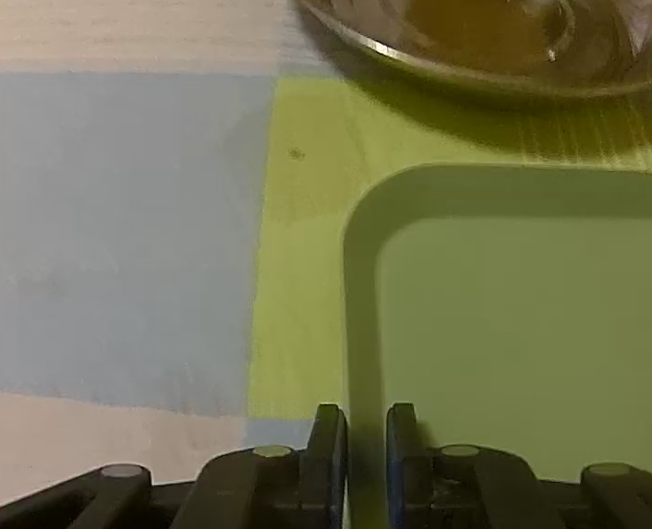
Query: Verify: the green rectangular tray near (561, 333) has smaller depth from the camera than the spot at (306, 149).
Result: Yep.
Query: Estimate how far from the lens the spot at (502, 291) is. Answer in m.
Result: 0.197 m.
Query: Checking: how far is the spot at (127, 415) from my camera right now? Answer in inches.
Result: 8.1 in.
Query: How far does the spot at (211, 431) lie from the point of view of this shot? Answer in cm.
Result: 20.4 cm.
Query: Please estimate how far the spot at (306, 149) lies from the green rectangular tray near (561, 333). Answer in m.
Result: 0.125 m.
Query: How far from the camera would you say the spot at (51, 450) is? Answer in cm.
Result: 19.7 cm.
